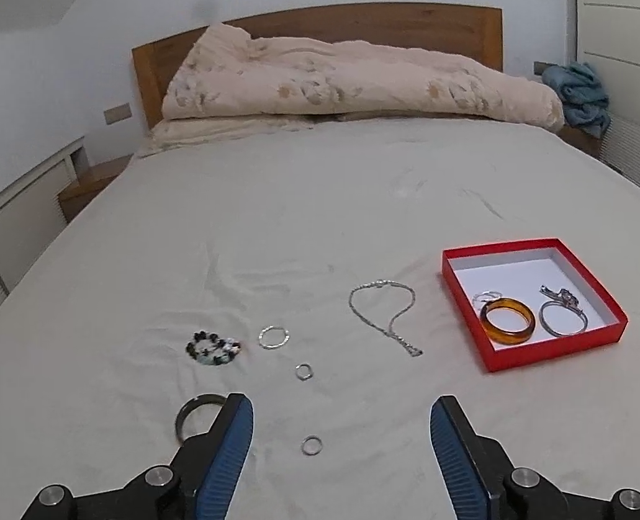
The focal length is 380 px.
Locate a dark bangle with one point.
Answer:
(193, 416)

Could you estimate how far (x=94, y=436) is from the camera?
1.199 ft

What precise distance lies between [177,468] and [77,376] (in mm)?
505

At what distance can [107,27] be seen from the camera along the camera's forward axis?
1500 millimetres

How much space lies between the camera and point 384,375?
0.403m

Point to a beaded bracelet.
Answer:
[215, 348]

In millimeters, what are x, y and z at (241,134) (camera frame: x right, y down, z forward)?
(-308, -495, 1431)

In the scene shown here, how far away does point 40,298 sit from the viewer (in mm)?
661

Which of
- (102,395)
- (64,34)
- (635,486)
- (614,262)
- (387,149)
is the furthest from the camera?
(64,34)

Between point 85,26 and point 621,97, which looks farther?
point 85,26

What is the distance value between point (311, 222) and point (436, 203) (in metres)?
0.256

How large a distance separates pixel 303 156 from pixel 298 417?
87.7 cm

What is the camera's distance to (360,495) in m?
0.289

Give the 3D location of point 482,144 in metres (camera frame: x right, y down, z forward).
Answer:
(0.499, -0.375, 1.089)

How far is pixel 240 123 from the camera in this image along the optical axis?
1434mm

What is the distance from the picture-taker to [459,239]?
2.046 ft

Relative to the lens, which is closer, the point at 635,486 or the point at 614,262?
the point at 635,486

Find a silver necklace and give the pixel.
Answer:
(386,316)

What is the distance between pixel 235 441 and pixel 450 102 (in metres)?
1.489

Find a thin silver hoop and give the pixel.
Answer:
[272, 337]

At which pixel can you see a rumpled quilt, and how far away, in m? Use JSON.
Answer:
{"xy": [358, 83], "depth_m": 1.337}

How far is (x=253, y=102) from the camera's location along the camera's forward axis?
1390mm

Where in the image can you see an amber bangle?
(508, 320)
